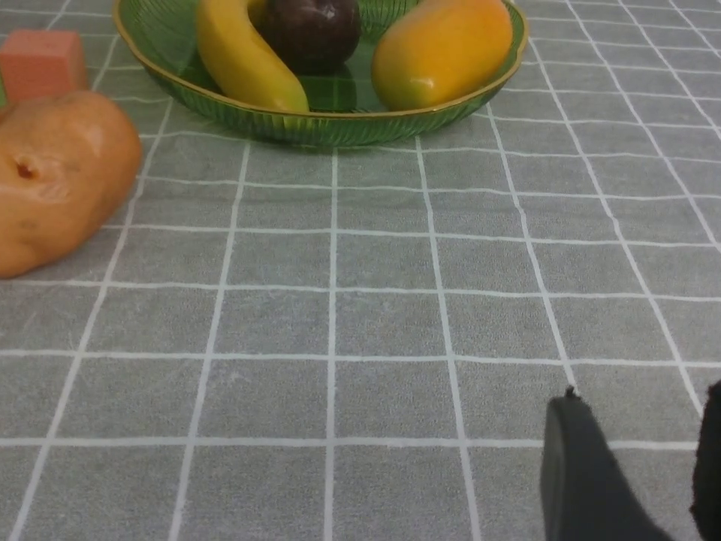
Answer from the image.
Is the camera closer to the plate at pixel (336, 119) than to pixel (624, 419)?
No
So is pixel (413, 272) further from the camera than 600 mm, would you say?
No
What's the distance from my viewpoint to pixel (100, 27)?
473 mm
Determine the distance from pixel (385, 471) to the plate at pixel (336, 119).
187 mm
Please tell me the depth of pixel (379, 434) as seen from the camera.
251 mm
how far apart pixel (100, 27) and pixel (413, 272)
307 mm
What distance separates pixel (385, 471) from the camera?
240 mm
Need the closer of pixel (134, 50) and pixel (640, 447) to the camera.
Pixel (640, 447)
